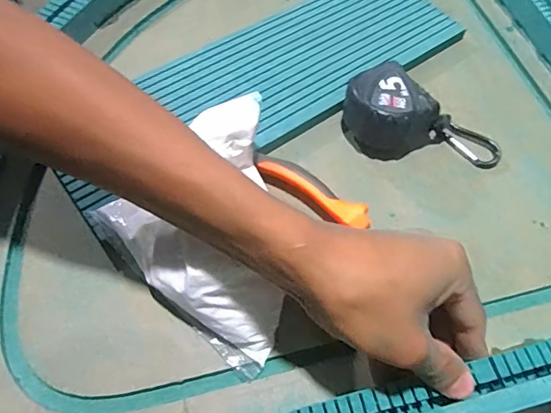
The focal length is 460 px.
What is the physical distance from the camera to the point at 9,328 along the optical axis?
0.31 meters

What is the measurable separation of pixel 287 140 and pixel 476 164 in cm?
16.3

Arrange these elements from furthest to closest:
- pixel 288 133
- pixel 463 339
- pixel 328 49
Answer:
1. pixel 328 49
2. pixel 288 133
3. pixel 463 339

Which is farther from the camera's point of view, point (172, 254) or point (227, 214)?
point (172, 254)

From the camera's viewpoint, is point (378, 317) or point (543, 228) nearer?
point (378, 317)

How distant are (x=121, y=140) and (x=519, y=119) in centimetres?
36.0

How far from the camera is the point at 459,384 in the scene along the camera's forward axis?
0.850 ft

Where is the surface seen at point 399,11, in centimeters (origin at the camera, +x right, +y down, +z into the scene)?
(12.5, -19.6, 46.0)

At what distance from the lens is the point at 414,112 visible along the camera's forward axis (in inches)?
13.98

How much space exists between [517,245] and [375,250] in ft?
0.61

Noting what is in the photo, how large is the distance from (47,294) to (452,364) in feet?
0.87

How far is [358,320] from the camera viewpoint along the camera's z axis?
0.22 meters

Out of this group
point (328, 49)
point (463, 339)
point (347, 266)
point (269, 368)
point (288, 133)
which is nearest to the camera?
point (347, 266)

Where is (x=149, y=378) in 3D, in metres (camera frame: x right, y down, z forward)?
(-0.079, 0.109, 0.294)

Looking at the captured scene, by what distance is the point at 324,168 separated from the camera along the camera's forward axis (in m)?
0.38

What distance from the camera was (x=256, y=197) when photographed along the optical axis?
0.22 m

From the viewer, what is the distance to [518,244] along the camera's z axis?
35.2 cm

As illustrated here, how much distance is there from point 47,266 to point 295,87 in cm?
24.6

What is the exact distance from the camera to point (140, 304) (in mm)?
315

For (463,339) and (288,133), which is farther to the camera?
(288,133)

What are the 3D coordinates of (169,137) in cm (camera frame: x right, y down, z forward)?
(-5.3, -3.5, 23.2)

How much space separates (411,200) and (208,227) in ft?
0.64

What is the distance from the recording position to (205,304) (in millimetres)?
281
